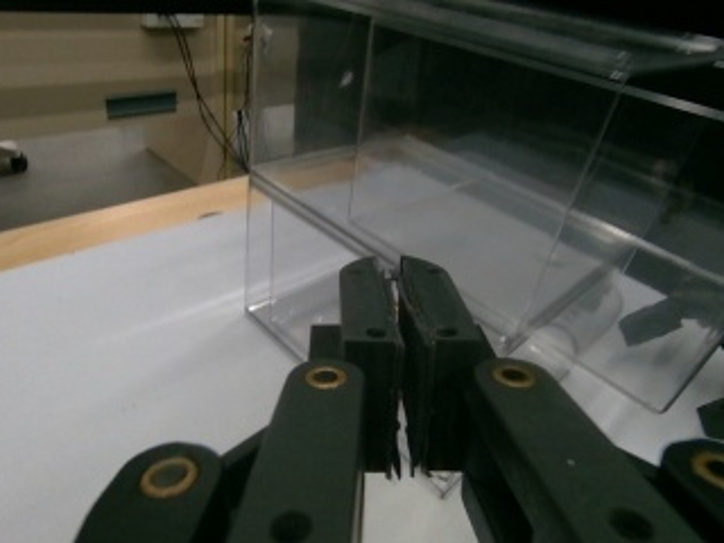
Q1. Need depth of the point @ x=489, y=193 from the camera. Answer in cm. A rough figure will do.
A1. Around 20 cm

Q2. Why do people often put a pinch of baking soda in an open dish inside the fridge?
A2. It helps absorb unpleasant smells.

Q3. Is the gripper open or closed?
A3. The gripper is closed or very nearly closed, with only a thin gap between its fingers.

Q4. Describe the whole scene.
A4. A black gripper reaches in from the bottom of the picture towards a clear plastic structure with several compartments. The structure stands on a white surface with a wooden edge. Behind it are a beige wall, some dangling dark cables and a grey floor.

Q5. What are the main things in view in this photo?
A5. Clear plastic container, white tabletop with wooden edge, black gripper, dark cables

